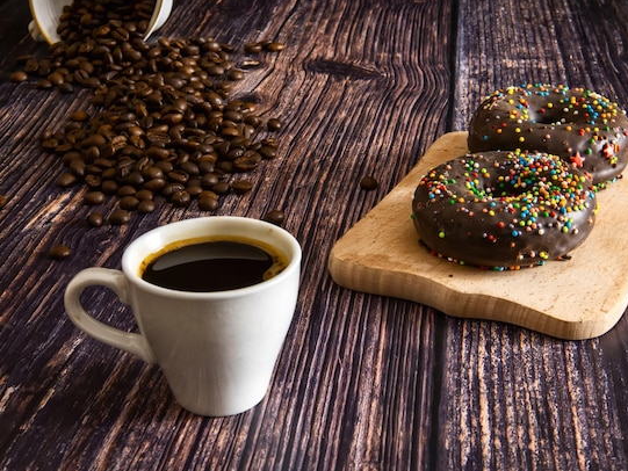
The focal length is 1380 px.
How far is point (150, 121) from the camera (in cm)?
75.0
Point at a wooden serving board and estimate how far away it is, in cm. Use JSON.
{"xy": [527, 289], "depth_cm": 60.1}
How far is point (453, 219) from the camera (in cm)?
61.1
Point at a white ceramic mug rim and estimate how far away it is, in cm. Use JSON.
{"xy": [142, 239], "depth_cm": 52.4}
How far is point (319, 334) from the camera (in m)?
0.59
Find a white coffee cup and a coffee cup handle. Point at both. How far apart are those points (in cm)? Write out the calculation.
White coffee cup: at (200, 323), depth ≈ 50.0 cm
Coffee cup handle: at (98, 326), depth ≈ 52.9 cm
Difference in the image plane ≈ 4.3 cm
Depth difference = 52.9 − 50.0 = 2.9 cm
Distance = √(difference in the image plane² + depth difference²) = √(4.3² + 2.9²) = 5.2 cm
